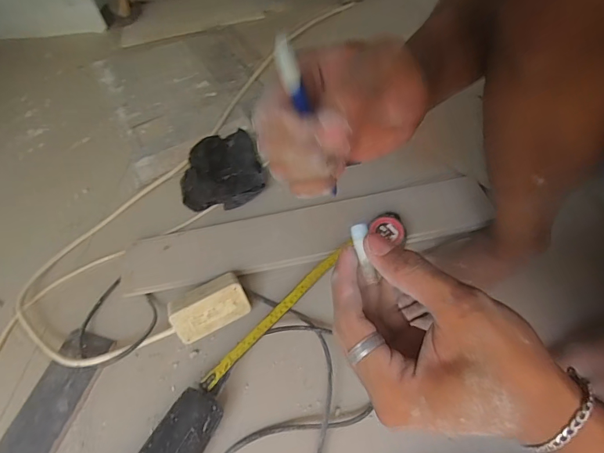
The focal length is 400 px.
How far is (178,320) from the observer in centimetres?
54.0

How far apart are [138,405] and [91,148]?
0.55 metres

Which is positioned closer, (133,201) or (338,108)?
(338,108)

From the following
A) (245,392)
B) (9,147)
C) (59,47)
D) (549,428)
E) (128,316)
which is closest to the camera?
(549,428)

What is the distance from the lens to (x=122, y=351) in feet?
1.73

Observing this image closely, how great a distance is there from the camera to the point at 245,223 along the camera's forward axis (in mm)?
677

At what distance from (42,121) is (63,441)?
71.9cm

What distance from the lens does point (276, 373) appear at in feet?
1.75

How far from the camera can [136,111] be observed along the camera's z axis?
0.90m

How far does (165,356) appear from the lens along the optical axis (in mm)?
569

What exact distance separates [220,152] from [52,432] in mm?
507

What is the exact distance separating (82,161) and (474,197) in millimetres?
754

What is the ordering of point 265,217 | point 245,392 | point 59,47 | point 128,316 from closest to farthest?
point 245,392 < point 128,316 < point 265,217 < point 59,47

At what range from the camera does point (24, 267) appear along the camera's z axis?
0.67 metres

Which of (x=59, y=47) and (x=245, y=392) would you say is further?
(x=59, y=47)

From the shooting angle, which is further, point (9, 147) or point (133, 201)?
point (9, 147)

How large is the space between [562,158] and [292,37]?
89.8 centimetres

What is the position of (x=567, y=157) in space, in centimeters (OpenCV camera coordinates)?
(22.5, -5.9, 33.9)

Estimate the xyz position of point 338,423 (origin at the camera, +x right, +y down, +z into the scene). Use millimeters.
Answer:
(45, 238, 482)

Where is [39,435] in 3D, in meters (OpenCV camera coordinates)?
(-0.336, 0.267, 0.510)

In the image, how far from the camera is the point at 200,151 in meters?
0.76

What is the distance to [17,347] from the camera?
1.891ft

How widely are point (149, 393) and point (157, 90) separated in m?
0.68
